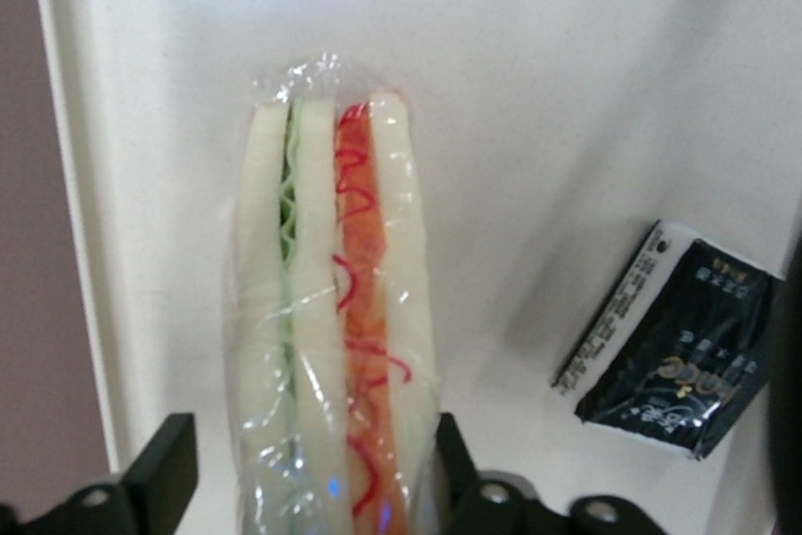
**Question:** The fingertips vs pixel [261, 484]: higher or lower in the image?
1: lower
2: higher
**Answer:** 2

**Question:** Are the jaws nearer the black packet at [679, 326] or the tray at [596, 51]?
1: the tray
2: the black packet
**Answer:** 2

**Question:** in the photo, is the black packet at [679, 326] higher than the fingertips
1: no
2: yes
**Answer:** 2

